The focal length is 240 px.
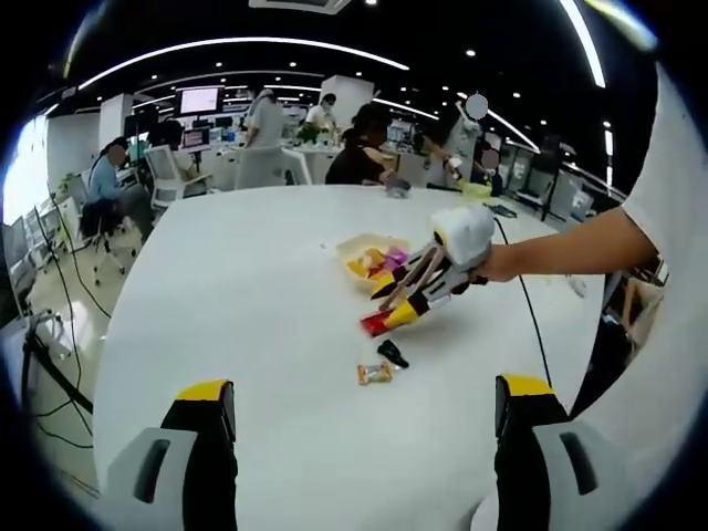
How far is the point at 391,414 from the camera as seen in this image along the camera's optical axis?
0.781 feet

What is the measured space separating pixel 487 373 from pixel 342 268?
13.30 inches

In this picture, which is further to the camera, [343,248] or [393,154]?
[393,154]

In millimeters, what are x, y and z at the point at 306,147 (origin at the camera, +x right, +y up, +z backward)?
(-717, 1657, -2777)

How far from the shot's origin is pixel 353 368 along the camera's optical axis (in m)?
0.288

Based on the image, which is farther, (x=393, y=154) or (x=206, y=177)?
(x=393, y=154)

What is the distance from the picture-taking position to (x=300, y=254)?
1.643ft

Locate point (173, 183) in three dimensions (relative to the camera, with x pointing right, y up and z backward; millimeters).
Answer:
(-1430, 675, -1268)

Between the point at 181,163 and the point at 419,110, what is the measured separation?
554.1 cm

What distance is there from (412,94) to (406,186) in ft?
17.762

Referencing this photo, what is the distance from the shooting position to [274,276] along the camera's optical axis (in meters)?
0.428

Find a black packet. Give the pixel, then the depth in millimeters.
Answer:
[392, 354], 306 millimeters

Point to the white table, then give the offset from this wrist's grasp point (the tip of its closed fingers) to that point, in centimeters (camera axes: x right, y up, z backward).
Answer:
(243, 321), offset (-17.6, -2.6, -19.8)

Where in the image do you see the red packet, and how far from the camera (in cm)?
[375, 323], 34.8 cm

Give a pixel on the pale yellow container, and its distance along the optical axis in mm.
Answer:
(356,242), 536 mm

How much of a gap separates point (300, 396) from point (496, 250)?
33.0 cm

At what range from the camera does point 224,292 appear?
364 millimetres

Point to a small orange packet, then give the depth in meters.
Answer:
(374, 374), 0.276 meters

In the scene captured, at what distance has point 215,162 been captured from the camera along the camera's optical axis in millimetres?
1929

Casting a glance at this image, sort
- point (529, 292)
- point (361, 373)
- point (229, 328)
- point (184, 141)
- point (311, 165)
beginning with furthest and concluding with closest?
point (311, 165), point (184, 141), point (529, 292), point (229, 328), point (361, 373)

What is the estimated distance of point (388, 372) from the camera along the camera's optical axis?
0.281 metres

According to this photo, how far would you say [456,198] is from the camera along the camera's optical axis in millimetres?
1289
